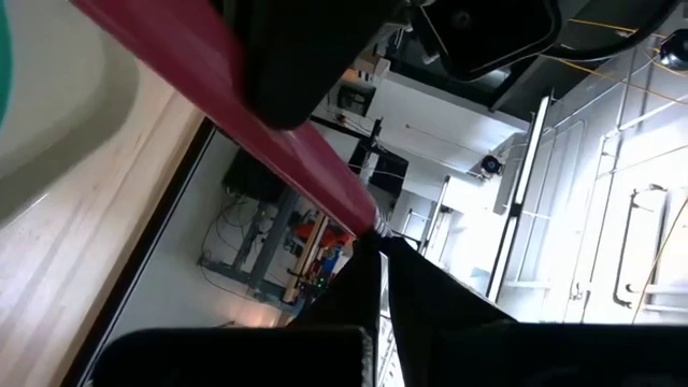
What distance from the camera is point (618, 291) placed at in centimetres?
280.5

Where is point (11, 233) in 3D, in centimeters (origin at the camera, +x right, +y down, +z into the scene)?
(-29.0, 3.2, 29.6)

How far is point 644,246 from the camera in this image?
272.0cm

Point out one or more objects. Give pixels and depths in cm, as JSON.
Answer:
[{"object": "red handle", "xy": [360, 219], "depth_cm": 10.6}]

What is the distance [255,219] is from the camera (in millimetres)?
3234

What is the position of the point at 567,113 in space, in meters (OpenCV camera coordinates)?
(2.646, -1.013, 4.264)

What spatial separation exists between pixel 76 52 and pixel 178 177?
0.802 feet

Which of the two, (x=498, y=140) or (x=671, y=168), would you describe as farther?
(x=498, y=140)

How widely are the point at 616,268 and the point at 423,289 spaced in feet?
11.920

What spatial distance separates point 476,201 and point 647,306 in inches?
109.17

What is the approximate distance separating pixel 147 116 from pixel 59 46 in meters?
0.137

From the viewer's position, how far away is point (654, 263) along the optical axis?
2.571 m

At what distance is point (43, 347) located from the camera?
0.387m

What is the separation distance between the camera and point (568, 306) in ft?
10.648

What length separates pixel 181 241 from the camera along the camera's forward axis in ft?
8.172

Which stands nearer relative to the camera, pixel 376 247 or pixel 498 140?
pixel 376 247

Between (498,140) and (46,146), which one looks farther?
(498,140)

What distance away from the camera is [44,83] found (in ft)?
0.890
